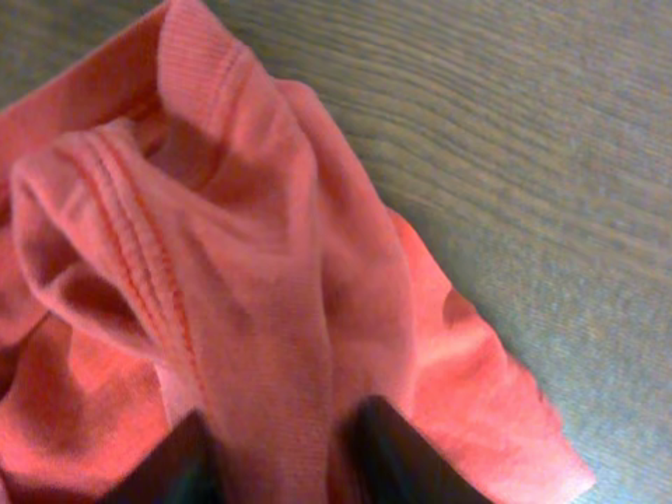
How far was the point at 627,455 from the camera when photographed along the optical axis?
176 millimetres

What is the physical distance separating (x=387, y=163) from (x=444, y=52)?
0.047 meters

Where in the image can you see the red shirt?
[200,240]

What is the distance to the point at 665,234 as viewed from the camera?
0.177 metres

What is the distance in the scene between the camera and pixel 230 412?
79 millimetres

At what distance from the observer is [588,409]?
0.175 metres

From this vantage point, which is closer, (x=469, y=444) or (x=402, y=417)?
(x=402, y=417)

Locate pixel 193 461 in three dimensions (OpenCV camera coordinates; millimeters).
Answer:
(-21, 31, 65)

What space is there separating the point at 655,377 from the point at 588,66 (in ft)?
0.384

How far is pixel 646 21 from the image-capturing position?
0.178 m

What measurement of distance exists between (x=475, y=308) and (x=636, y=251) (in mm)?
62

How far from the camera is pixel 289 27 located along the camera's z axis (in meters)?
0.175

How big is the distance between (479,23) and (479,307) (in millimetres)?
107

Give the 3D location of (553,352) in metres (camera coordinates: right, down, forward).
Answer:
(0.080, 0.037, 0.175)

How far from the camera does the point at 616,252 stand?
0.176 metres

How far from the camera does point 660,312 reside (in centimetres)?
17.6

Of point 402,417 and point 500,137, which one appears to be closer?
point 402,417
